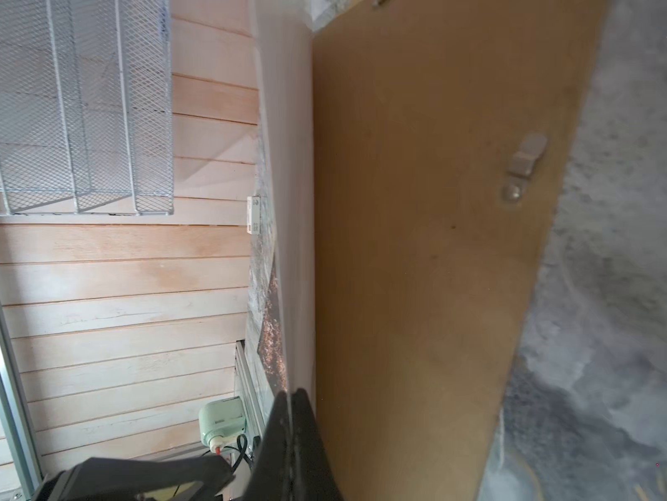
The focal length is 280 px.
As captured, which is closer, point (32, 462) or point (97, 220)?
point (97, 220)

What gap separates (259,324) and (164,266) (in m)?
0.233

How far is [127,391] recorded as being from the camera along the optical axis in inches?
22.22

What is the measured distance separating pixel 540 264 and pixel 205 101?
1.659ft

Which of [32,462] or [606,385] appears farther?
[32,462]

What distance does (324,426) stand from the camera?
0.258m

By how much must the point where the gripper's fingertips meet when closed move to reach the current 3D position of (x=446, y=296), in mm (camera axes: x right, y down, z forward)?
(69, -28, 52)

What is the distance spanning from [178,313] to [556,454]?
2.003 feet

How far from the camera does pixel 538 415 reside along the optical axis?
0.115 meters

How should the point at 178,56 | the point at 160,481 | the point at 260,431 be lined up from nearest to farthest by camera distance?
the point at 160,481 < the point at 178,56 < the point at 260,431

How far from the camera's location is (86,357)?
1.631ft

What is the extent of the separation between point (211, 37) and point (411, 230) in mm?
465

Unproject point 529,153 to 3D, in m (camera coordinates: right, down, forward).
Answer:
(0.069, -0.033, 0.113)

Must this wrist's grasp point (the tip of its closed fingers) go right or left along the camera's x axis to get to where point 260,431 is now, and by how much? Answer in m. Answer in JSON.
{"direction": "left", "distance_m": 0.111}

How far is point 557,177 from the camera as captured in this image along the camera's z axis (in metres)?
0.107

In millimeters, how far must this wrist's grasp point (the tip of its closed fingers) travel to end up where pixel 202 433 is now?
563

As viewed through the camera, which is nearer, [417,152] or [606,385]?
[606,385]

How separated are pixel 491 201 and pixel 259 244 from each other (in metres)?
0.373

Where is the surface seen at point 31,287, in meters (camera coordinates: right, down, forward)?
(-0.527, 0.060, 0.411)

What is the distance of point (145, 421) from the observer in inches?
24.21

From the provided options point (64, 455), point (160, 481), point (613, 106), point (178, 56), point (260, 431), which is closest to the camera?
point (613, 106)

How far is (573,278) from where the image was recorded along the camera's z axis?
0.105m

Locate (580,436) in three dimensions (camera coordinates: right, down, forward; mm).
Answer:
(78, 56, 106)

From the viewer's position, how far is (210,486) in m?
0.139

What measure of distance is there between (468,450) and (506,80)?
0.482ft

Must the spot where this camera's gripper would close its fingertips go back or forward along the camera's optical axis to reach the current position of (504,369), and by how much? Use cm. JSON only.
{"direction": "forward", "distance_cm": 3.1}

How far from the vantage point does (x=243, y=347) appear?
24.03 inches
